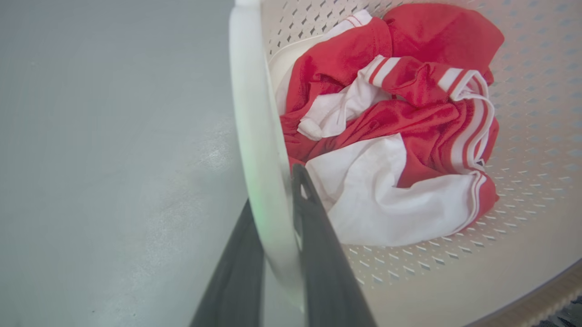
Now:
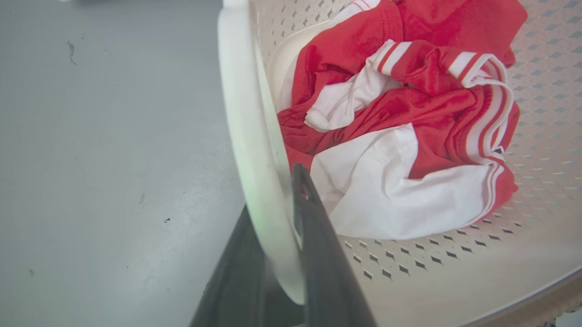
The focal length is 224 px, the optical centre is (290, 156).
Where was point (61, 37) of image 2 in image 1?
out of view
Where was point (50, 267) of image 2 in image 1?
out of view
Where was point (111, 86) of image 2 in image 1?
out of view
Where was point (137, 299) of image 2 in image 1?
out of view
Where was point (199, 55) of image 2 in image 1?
[100, 51]
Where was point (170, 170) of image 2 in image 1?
[68, 270]
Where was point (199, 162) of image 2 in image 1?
[119, 250]
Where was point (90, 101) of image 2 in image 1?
out of view
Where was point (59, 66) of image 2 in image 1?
out of view
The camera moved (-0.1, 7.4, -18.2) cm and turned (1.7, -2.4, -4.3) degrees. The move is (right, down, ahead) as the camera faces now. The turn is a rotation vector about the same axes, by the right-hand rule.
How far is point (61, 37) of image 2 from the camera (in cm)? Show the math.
In image 1: out of view, so can't triangulate
Depth ≈ 36.2 cm
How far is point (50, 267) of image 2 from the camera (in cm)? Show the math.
In image 1: out of view, so can't triangulate
Depth ≈ 36.1 cm
